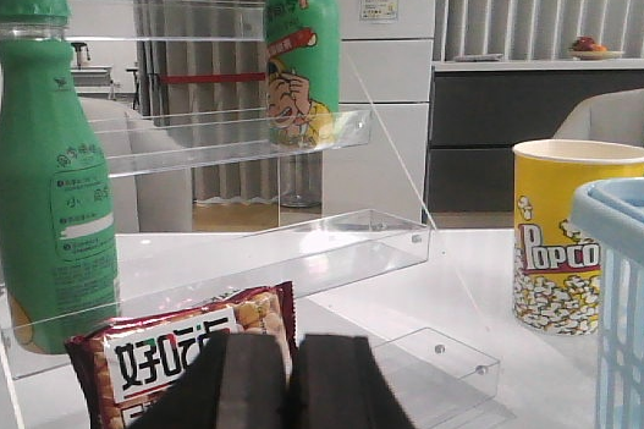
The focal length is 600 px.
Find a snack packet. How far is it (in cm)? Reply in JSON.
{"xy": [131, 359], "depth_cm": 32.8}
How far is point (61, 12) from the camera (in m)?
0.32
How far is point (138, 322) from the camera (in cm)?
34.1
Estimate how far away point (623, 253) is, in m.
0.31
